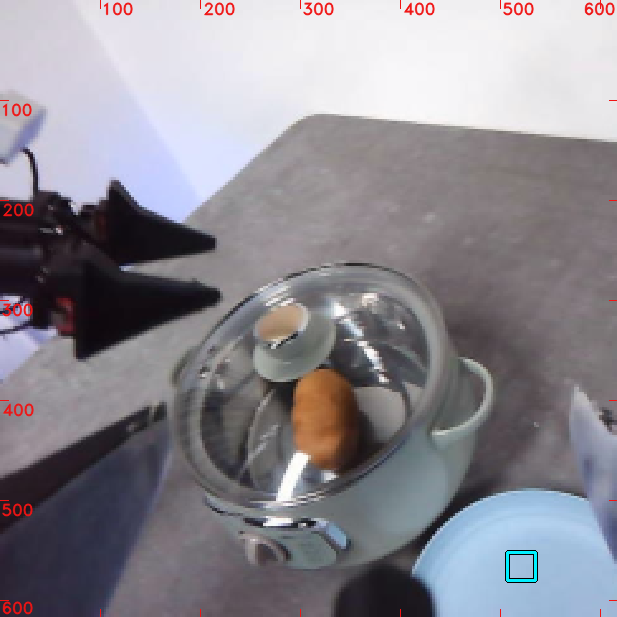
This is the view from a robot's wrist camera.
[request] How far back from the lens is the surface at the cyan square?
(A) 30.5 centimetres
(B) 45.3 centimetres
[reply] B
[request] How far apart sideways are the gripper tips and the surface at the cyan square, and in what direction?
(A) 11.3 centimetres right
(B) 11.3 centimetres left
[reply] A
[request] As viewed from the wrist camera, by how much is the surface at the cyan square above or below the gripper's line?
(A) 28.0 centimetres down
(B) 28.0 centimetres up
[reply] A
